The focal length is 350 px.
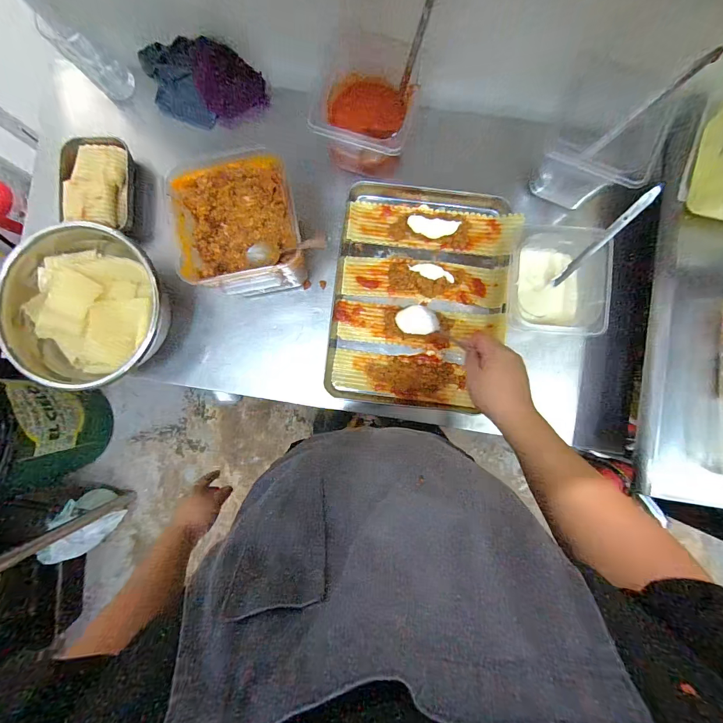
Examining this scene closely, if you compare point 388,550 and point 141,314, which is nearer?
point 388,550

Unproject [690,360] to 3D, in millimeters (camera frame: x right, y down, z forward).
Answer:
(496, -1, 531)

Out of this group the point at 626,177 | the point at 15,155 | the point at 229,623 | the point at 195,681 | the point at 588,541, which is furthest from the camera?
the point at 15,155

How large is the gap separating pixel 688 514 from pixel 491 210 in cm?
97.2

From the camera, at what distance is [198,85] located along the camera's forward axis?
2.119 ft

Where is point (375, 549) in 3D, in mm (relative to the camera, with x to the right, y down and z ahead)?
(9, 124, 233)

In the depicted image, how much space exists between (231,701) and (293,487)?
165 millimetres

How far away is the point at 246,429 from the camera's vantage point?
1.389 meters

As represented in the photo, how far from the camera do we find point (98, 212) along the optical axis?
61.2cm

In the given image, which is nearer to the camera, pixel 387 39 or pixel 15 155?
pixel 387 39

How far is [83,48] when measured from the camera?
0.592 meters

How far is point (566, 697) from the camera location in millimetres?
166

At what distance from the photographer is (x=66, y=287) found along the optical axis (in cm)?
58.9

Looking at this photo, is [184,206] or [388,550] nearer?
[388,550]

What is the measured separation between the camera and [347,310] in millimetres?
656

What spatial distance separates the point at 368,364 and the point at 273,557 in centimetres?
42.9

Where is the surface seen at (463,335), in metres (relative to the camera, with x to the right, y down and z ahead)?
(0.188, -0.048, 0.653)

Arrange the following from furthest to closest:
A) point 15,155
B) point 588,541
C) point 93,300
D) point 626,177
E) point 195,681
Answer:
1. point 15,155
2. point 93,300
3. point 626,177
4. point 588,541
5. point 195,681

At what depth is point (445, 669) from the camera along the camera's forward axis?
7.15 inches

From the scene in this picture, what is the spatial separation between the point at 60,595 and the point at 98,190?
1362 millimetres

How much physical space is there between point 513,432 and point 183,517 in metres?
0.503

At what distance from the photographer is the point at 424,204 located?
669 mm

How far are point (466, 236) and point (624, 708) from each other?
0.623 meters
